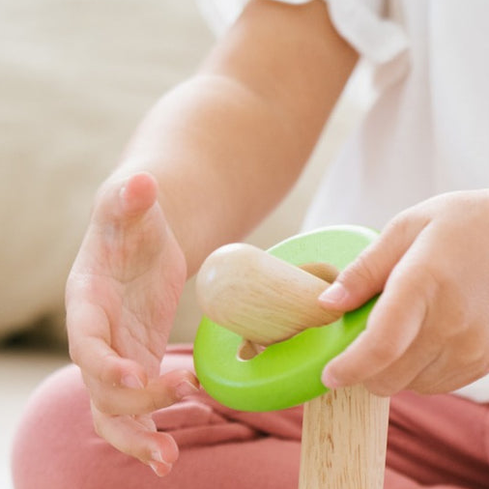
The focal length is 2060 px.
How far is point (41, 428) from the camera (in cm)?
93.6
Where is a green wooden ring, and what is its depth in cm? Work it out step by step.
Pixel: (292, 354)
Opposite edges: (228, 404), (370, 230)
Span in pixels = √((370 - 228)² + (404 - 230)²) = 225 px
Physical span ≈ 8.0 cm
Distance = focal length · physical span / span in pixels = 2060 · 8.0 / 225 = 73.2 cm
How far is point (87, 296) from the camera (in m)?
0.789
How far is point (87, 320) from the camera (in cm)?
78.1
